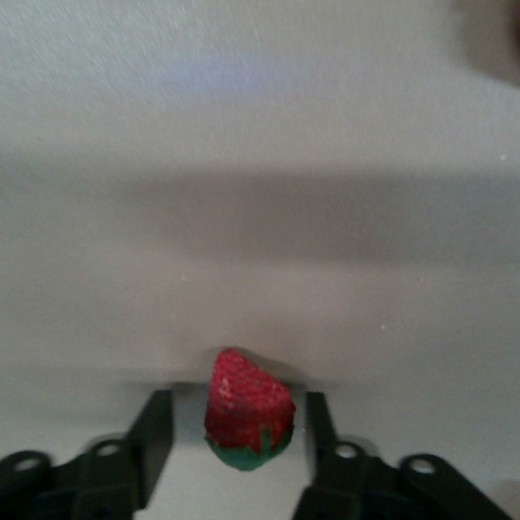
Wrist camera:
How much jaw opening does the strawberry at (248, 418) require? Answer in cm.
approx. 2.9 cm
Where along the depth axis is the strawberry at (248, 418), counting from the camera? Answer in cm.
approx. 13.7 cm
